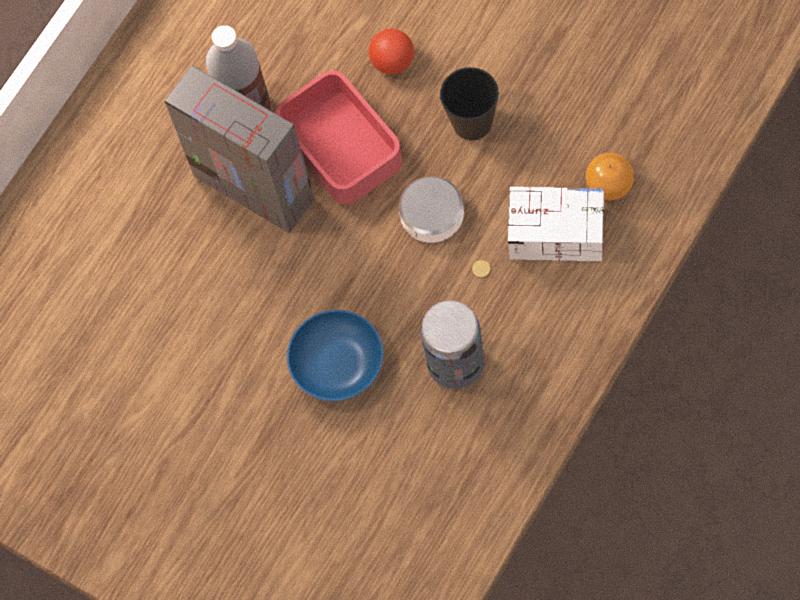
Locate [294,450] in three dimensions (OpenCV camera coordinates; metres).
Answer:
(-0.136, 0.194, 2.875)

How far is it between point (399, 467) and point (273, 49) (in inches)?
25.03

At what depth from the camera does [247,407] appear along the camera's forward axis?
290.2 centimetres

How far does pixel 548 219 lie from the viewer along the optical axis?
289.7cm

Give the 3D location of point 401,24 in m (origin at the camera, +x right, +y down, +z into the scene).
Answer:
(0.002, -0.382, 3.092)

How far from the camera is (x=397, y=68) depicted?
3026mm

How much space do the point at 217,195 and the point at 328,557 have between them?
1.745ft

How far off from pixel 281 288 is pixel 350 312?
11.4 centimetres

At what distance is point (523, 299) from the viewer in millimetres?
2927

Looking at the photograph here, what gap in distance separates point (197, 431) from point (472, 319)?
40.1 centimetres

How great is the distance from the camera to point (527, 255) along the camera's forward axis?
293.2 cm

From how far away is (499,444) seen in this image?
2855mm

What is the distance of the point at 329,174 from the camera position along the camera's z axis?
3.013m

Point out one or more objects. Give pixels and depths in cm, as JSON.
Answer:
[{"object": "box", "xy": [555, 224], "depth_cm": 289.3}, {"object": "ball", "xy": [391, 51], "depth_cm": 301.1}]

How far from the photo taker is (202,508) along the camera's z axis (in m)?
2.856
